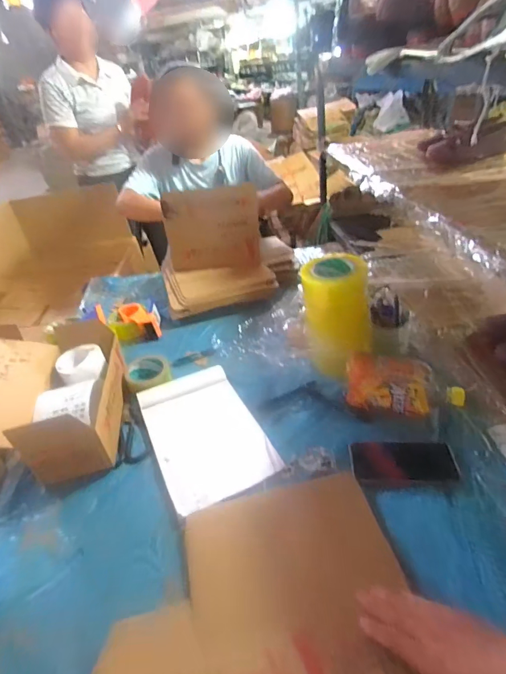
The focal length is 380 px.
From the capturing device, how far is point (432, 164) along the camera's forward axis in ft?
3.463

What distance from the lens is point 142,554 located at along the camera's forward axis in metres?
0.589

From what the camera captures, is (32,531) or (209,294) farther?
(209,294)

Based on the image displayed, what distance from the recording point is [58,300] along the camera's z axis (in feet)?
4.730

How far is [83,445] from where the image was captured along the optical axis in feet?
2.126

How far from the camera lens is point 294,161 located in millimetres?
2565

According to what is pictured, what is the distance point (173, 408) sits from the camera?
31.65 inches

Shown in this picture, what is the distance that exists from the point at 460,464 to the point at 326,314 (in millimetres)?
336

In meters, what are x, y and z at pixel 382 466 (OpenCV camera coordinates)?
(0.215, 0.212, 0.678)

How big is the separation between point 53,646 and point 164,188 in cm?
122.6

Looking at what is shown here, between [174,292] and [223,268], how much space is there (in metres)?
0.188

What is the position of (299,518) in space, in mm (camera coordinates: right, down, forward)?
(64, 250, 575)

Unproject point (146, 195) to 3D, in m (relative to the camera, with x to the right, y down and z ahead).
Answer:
(-0.361, -0.485, 1.244)

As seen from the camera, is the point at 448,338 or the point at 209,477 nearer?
the point at 209,477

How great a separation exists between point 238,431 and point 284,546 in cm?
23.9

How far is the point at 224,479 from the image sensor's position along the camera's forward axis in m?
0.681

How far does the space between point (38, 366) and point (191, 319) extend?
421 millimetres

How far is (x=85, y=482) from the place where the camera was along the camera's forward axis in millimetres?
688

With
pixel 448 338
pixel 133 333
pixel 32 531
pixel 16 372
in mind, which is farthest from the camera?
pixel 133 333

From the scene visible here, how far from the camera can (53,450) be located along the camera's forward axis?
63.9 centimetres

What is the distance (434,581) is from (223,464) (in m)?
0.343

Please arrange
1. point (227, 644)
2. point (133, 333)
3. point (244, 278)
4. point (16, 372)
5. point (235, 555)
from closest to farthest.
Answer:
point (227, 644) → point (235, 555) → point (16, 372) → point (133, 333) → point (244, 278)

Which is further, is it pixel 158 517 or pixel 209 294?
pixel 209 294
